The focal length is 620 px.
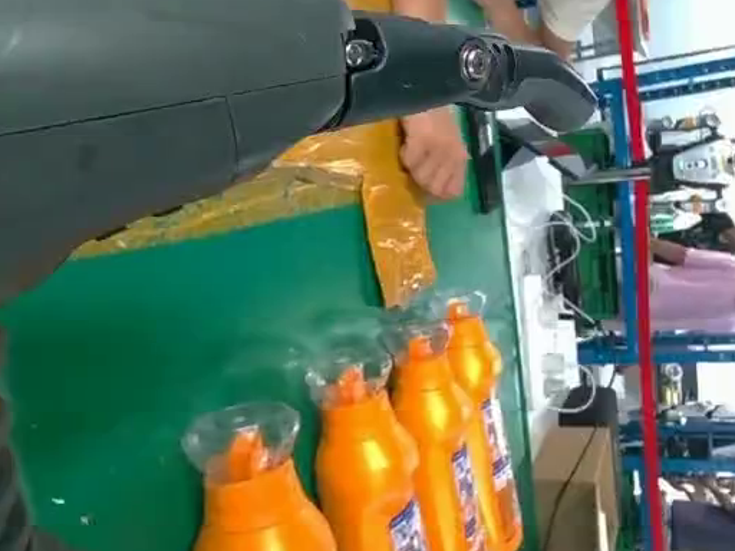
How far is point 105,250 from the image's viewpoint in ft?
1.04

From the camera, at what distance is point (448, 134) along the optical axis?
24.08 inches

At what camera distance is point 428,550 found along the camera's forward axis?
45.8 cm

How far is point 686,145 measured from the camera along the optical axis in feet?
9.76

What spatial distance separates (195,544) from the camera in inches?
13.63

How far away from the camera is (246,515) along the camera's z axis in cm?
32.9

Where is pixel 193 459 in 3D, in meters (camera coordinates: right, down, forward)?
(-0.093, 0.100, 0.344)

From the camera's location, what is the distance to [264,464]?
1.110 ft

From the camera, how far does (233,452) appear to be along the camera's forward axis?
1.099 feet

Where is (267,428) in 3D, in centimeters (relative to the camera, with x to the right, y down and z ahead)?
(-5.5, 8.6, 35.1)

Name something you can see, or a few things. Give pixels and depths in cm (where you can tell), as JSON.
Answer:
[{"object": "bottles", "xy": [256, 525], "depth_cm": 32.9}, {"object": "sheet", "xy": [287, 181]}]
